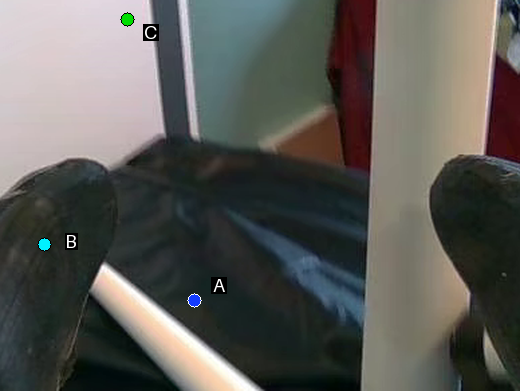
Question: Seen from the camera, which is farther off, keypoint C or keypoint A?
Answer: Keypoint C

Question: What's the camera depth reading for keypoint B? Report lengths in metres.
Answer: About 0.070 m

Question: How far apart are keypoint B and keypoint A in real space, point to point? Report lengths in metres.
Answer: About 0.484 m

